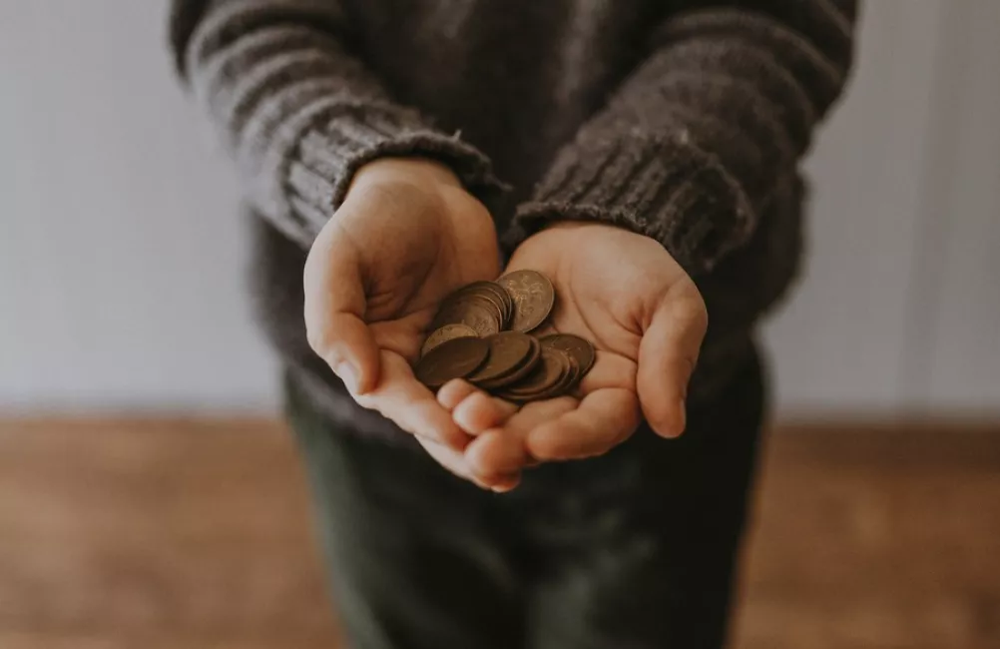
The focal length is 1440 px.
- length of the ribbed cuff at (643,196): 0.09 meters
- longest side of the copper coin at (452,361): 0.03 meters
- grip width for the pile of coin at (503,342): 0.07 meters
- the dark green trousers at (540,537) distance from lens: 0.77 meters
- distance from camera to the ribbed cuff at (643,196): 0.61 meters
